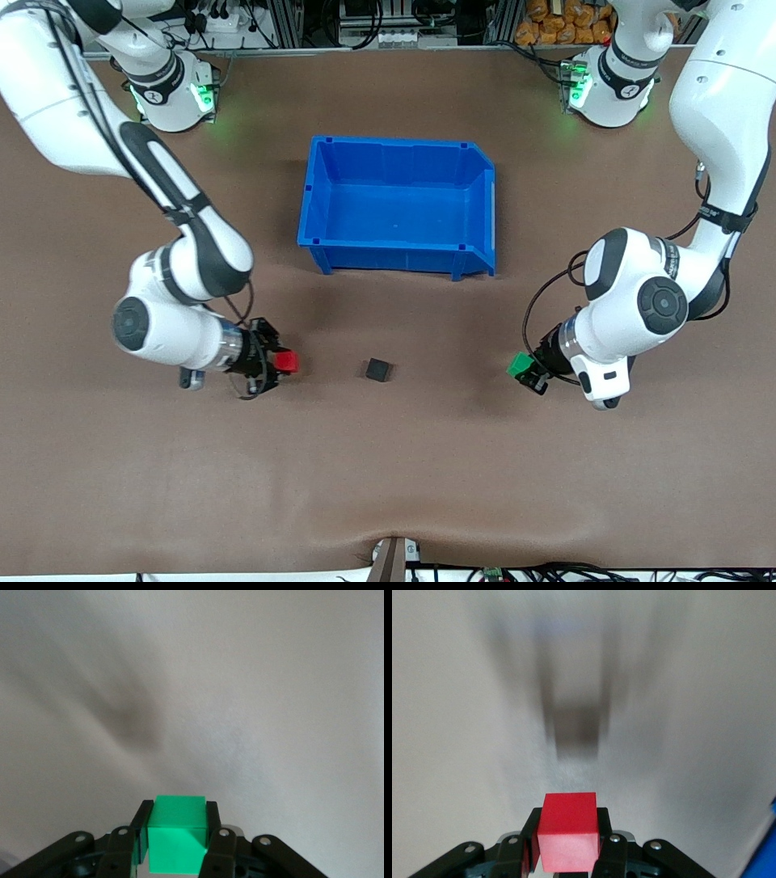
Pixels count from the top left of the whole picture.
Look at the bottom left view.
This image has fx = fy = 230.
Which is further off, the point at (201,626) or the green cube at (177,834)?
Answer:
Probably the point at (201,626).
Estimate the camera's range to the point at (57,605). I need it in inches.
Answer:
The camera is 6.8 in from the point at (57,605).
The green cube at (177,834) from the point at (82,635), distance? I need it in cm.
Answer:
Close to 16.6 cm.
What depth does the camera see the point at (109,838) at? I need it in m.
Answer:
I'd say 0.113 m.
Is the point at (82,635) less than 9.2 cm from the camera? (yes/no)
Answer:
No.
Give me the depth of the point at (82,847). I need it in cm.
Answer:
Its depth is about 10.5 cm.
